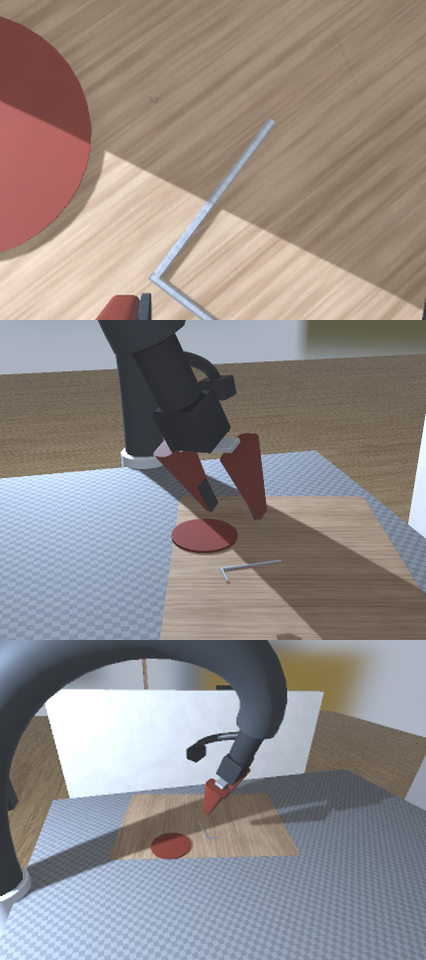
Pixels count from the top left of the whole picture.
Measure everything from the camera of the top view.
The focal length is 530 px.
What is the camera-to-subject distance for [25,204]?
0.640ft

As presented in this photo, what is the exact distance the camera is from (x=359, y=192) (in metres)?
0.228

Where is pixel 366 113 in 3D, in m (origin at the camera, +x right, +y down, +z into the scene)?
(0.066, -0.020, 0.232)

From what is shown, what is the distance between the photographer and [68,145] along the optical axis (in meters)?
0.201

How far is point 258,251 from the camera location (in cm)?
21.6

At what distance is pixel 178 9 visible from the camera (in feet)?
0.721

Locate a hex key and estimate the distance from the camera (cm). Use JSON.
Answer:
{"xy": [197, 223], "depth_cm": 20.9}

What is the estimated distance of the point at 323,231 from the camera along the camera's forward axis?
0.222m

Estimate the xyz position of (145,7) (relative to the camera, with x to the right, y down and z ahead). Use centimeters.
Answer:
(-2.8, -6.2, 21.7)

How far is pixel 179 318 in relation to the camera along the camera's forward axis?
8.13 inches

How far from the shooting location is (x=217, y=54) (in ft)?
0.726
